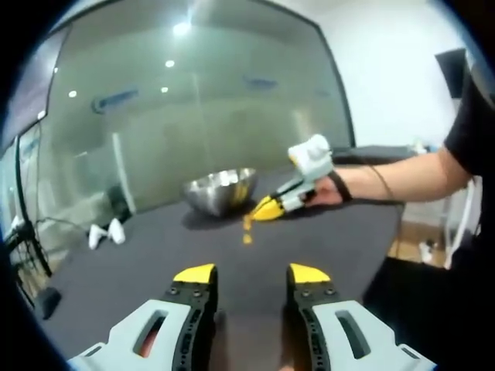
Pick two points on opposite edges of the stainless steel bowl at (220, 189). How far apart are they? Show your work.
True span ~ 15.8 cm
Edges: (187, 202), (254, 186)
Apparent span = sqrt((254 - 187)**2 + (202 - 186)**2) = 69 px
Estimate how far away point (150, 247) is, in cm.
28.5
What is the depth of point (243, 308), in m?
0.137
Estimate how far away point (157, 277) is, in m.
0.192
